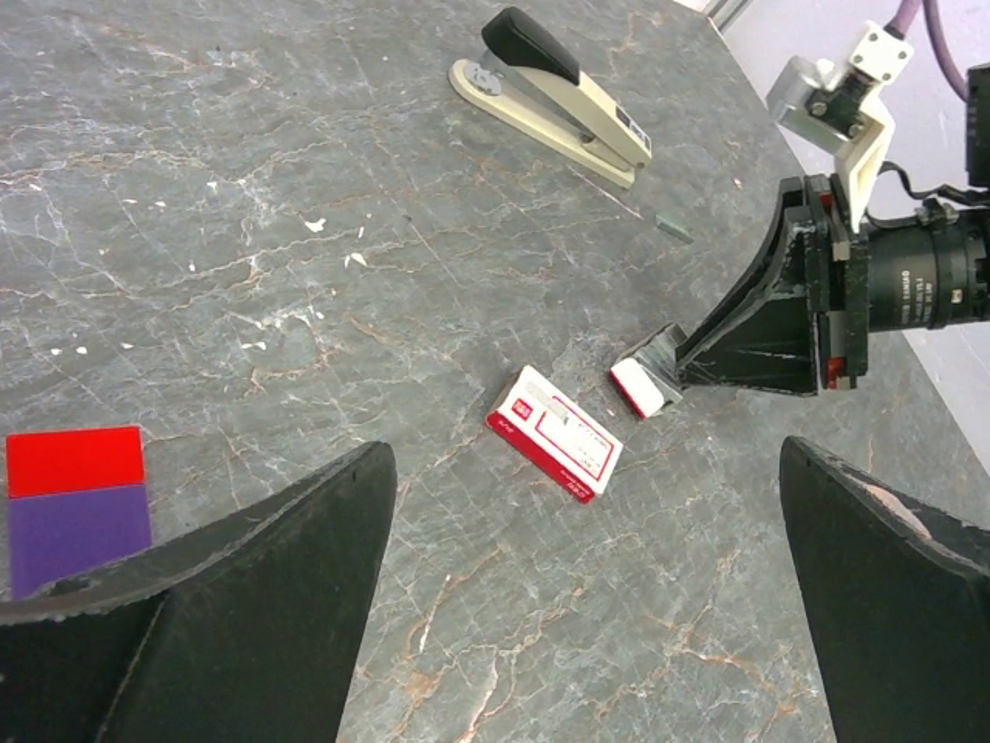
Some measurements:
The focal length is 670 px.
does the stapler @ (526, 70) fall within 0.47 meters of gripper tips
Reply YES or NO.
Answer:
YES
